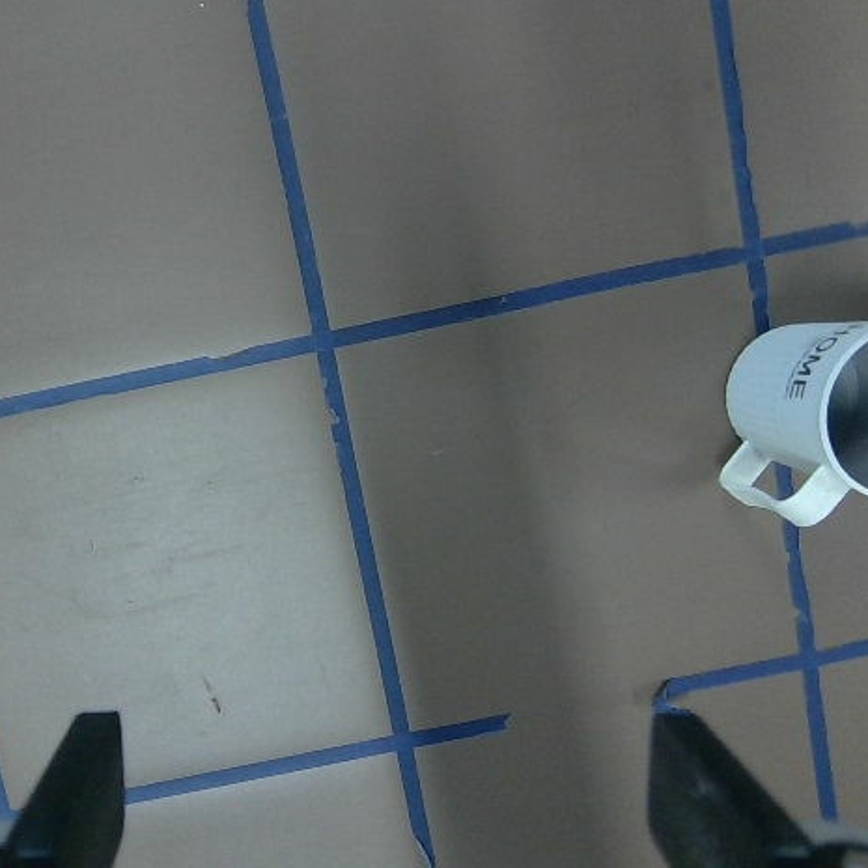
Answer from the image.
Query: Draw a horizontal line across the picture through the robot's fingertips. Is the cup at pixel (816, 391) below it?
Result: no
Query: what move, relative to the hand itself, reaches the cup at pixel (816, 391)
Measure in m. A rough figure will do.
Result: right 0.21 metres, up 0.05 metres and forward 0.24 metres
